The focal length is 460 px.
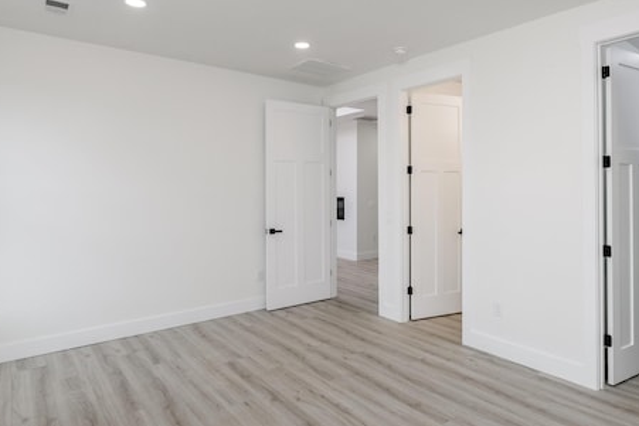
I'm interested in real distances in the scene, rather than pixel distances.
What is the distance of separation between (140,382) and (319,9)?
300cm

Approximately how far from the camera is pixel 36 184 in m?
3.97

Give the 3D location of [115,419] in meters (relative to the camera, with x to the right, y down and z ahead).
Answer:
(-1.25, 1.27, 2.78)

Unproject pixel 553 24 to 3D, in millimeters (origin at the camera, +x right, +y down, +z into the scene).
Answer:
(1720, -1377, 3348)

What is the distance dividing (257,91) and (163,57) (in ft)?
3.51

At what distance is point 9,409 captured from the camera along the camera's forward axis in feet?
9.69

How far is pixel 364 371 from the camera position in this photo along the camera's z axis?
11.3 feet

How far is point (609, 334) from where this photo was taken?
3.05 m

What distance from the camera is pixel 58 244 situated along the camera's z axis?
4063 mm

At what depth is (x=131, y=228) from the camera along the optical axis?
4457mm

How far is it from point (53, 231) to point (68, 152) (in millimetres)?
703

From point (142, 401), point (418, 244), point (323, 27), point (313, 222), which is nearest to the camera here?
point (142, 401)

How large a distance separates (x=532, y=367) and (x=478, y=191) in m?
1.50

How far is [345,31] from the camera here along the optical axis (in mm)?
3817

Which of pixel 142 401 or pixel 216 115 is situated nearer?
pixel 142 401

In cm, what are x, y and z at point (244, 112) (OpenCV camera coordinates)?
(-83, -111, 521)

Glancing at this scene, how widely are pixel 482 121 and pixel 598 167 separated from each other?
1.08m

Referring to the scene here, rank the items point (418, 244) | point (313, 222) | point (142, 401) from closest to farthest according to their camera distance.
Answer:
point (142, 401)
point (418, 244)
point (313, 222)

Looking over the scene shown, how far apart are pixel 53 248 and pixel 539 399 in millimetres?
4029

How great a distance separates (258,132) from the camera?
5317 mm

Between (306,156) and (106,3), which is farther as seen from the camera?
(306,156)

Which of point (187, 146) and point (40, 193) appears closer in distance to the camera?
point (40, 193)

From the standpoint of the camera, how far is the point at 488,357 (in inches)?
145
